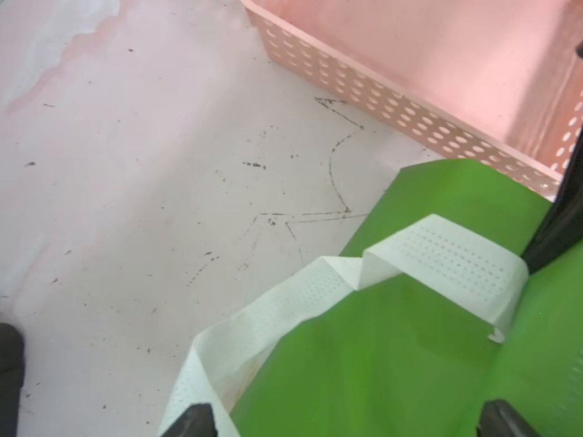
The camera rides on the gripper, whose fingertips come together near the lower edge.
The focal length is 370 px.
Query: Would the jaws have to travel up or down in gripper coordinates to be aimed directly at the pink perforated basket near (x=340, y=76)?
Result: The gripper should go up.
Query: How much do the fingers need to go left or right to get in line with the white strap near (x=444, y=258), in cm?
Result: It's 3.7 centimeters to the right.
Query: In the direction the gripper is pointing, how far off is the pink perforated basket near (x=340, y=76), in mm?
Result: 236 millimeters.
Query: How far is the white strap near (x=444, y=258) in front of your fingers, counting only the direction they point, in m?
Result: Something like 0.058 meters.
